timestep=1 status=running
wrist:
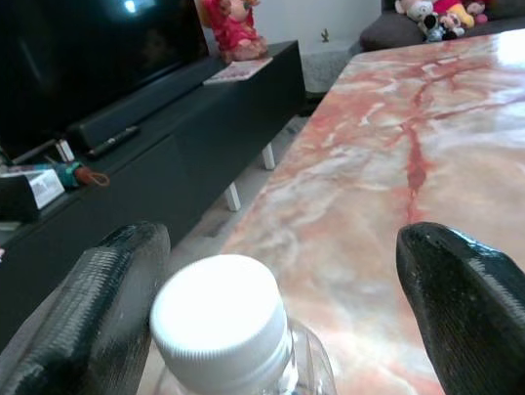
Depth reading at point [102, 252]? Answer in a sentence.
I'd say 2.9 inches.
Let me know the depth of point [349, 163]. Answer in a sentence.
It's about 16.3 inches away.
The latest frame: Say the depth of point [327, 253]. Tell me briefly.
Estimated at 11.8 inches.
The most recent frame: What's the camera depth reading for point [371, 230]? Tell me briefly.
12.3 inches, roughly.
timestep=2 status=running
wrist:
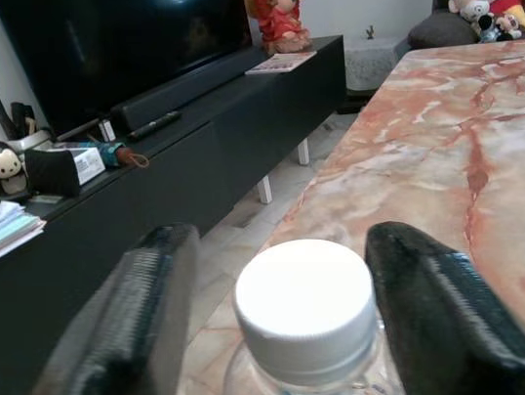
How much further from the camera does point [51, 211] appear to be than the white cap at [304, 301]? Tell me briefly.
Something like 28.9 inches.
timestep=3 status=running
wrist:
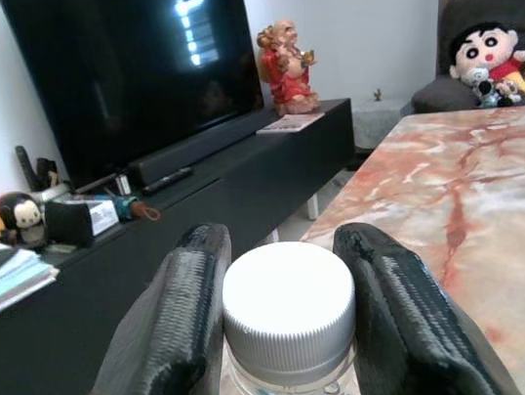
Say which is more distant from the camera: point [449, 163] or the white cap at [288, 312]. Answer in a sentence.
Point [449, 163] is the farther one.
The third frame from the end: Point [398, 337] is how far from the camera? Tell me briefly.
Somewhere near 8.8 inches.
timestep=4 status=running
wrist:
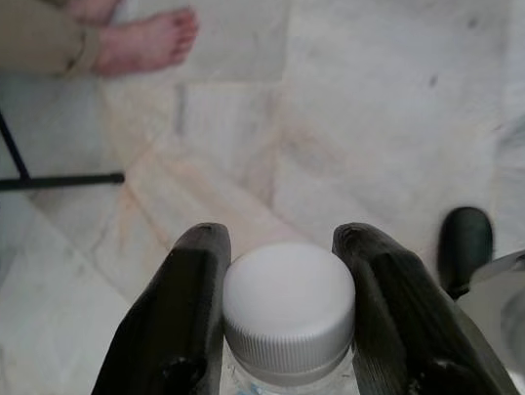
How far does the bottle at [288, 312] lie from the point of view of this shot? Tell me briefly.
Maybe 2.9 inches.
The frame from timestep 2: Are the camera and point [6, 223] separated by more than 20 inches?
Yes
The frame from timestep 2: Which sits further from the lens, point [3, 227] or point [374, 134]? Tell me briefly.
point [3, 227]
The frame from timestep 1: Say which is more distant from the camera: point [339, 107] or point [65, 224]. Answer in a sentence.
The more distant is point [65, 224].
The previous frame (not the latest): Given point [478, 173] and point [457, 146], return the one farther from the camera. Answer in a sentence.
Point [457, 146] is deeper.
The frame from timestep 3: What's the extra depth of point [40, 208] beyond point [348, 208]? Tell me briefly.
Estimated 23.8 inches.
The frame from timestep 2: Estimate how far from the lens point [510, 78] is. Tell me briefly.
21.3 inches, roughly.
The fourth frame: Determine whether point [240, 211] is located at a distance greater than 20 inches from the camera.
Yes
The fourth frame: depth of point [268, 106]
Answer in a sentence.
It's 27.0 inches away.
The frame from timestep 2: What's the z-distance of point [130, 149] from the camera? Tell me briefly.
40.4 inches from the camera.
